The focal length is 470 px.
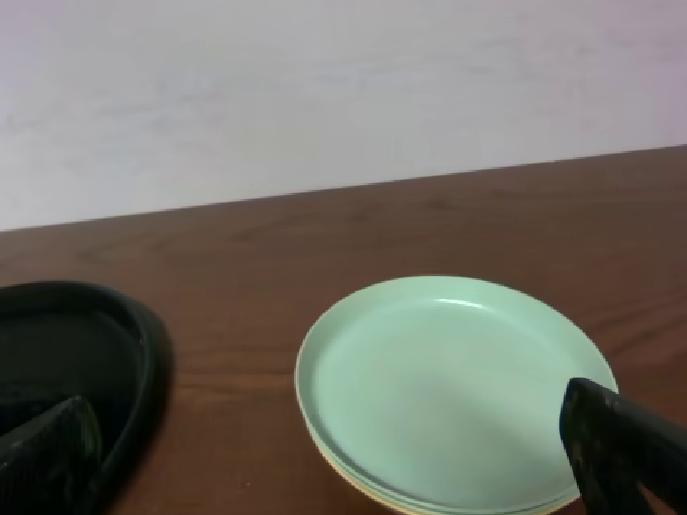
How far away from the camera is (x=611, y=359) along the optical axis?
32.1cm

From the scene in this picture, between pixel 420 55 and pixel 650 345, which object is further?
pixel 420 55

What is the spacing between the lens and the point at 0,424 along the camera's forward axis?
323 mm

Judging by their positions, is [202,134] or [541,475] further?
[202,134]

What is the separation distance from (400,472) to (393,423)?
0.106 ft

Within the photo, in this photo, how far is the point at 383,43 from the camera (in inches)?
20.71

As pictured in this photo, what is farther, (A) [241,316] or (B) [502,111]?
(B) [502,111]

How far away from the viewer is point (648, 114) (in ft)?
1.911

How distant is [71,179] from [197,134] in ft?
0.612

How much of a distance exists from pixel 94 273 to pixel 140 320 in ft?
0.561

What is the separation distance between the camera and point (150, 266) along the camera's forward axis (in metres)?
0.502

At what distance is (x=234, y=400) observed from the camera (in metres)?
0.324

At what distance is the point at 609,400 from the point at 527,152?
1.876ft

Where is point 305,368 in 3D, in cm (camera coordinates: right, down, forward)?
(-2.5, 7.1, 29.8)

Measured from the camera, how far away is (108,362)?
0.366m

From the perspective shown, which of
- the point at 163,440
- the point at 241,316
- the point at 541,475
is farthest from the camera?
the point at 241,316

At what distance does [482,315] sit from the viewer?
0.343 m

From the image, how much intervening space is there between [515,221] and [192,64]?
1.306 feet

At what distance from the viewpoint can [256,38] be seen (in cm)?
51.7

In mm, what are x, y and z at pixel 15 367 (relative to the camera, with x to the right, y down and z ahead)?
(-276, 93, 375)

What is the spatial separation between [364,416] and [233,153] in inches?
15.98

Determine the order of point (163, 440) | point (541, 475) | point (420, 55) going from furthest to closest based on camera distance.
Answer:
point (420, 55)
point (163, 440)
point (541, 475)

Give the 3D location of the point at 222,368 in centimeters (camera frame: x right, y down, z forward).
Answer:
(-9.2, 8.5, 35.3)
